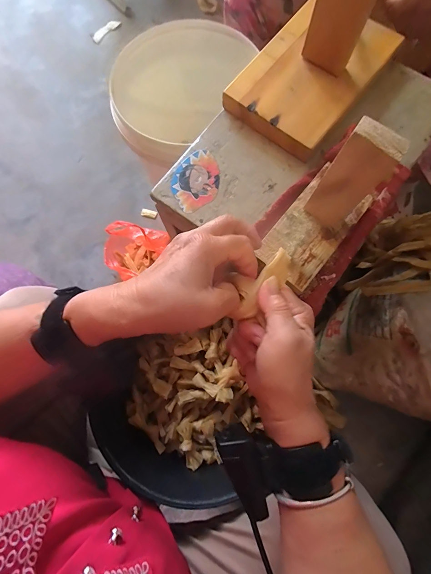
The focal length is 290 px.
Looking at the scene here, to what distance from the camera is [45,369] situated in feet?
0.871

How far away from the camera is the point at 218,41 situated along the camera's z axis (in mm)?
584

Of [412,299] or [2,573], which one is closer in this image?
[2,573]

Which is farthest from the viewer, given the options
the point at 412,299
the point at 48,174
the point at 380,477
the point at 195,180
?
the point at 48,174

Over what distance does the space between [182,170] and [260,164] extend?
9.8 cm

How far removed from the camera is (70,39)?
944 millimetres

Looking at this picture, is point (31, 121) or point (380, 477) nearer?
point (380, 477)

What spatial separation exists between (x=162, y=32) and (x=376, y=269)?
2.008 feet

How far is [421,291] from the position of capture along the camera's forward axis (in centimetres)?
47.9

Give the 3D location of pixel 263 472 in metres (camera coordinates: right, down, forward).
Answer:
(0.039, 0.150, 0.233)

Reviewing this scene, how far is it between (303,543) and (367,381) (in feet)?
1.347

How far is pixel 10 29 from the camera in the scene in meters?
0.962

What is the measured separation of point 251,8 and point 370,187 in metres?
0.477

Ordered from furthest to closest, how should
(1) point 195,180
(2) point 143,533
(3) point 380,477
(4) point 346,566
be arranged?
(3) point 380,477 → (1) point 195,180 → (2) point 143,533 → (4) point 346,566

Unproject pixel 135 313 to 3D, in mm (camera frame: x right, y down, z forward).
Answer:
(-58, 19, 209)

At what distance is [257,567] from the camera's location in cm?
29.4

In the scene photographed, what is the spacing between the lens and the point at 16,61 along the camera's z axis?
2.974ft

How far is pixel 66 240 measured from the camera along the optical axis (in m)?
0.785

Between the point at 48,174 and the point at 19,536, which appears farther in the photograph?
the point at 48,174

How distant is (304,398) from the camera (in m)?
0.220

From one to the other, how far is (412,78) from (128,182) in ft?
2.211

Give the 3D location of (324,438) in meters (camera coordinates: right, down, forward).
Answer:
(0.084, 0.116, 0.220)

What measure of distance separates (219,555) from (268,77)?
563 millimetres
